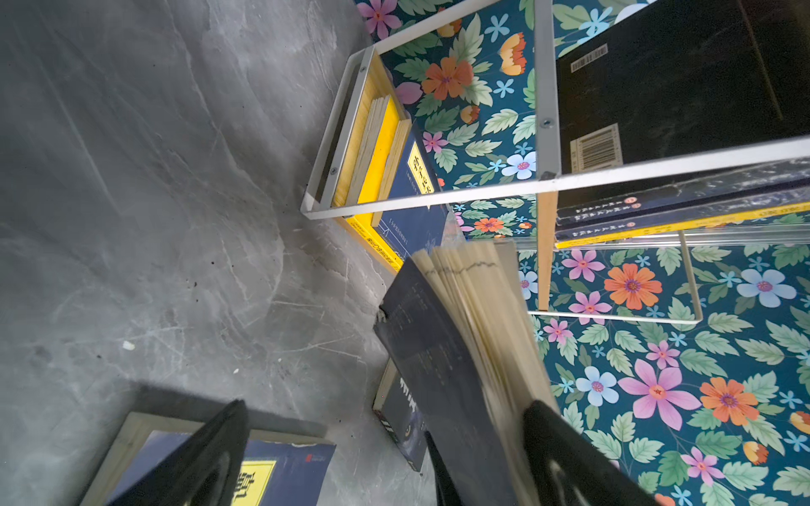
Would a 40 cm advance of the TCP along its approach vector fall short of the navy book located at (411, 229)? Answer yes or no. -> No.
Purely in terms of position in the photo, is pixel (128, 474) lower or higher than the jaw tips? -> Lower.
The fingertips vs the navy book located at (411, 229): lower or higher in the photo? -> Lower.
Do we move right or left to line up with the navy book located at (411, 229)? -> Right.
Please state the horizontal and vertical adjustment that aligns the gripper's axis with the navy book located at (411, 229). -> Right by 2.4 cm, then down by 4.1 cm.
